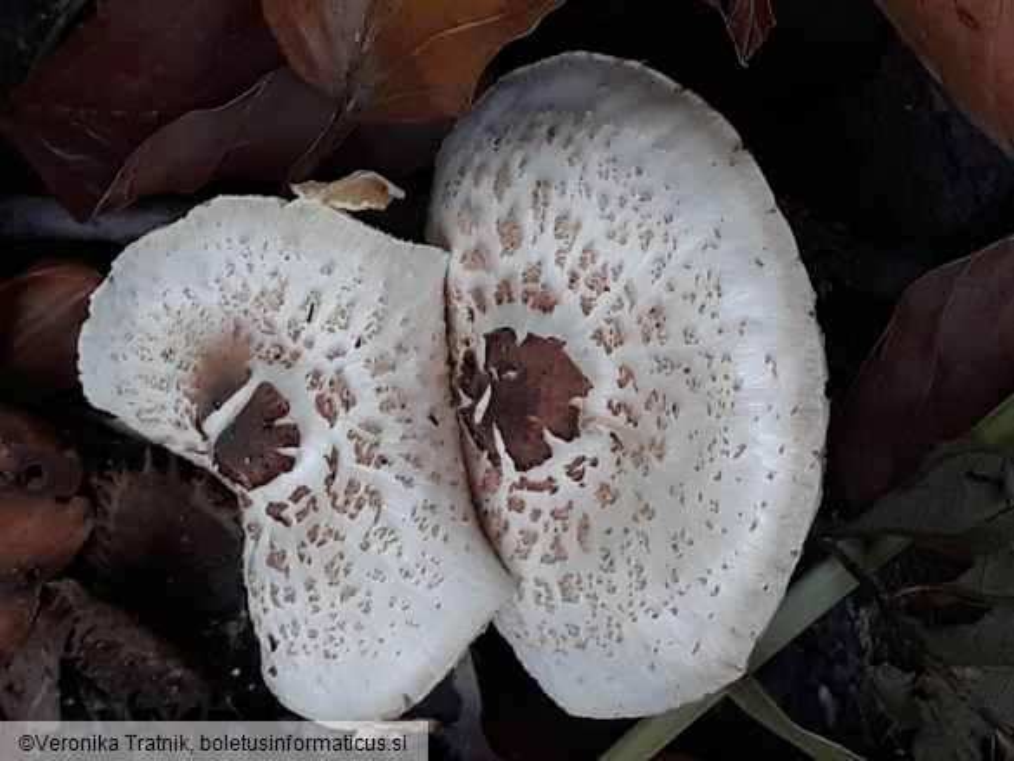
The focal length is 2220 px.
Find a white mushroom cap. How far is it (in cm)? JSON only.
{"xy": [626, 377], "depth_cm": 18.6}
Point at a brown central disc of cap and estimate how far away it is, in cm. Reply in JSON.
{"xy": [522, 396], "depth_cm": 18.8}
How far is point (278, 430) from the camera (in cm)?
18.9
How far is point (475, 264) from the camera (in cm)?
19.0
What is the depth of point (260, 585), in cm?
19.6
